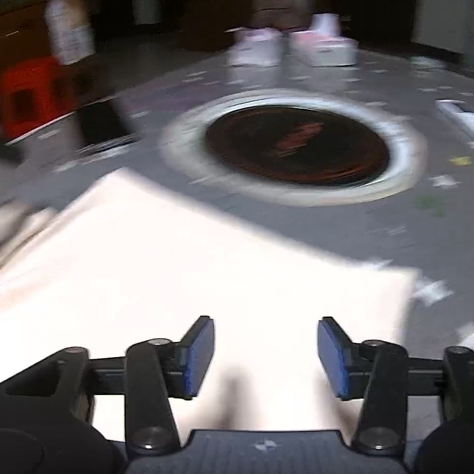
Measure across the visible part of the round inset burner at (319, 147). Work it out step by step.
Physical span ≈ 22.6 cm
Edge pixels: (205, 133), (389, 157)
Span in pixels = √((389 - 205)² + (157 - 133)²) = 186 px
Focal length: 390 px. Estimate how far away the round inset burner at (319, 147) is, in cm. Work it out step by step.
Depth = focal length × physical span / span in pixels = 390 × 22.6 / 186 = 47.4 cm
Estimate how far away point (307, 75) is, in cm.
68.1
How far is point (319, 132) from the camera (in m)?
0.482
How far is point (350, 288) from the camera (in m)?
0.250
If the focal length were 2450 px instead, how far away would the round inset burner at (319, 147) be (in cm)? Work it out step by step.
Depth = focal length × physical span / span in pixels = 2450 × 22.6 / 186 = 297.7 cm
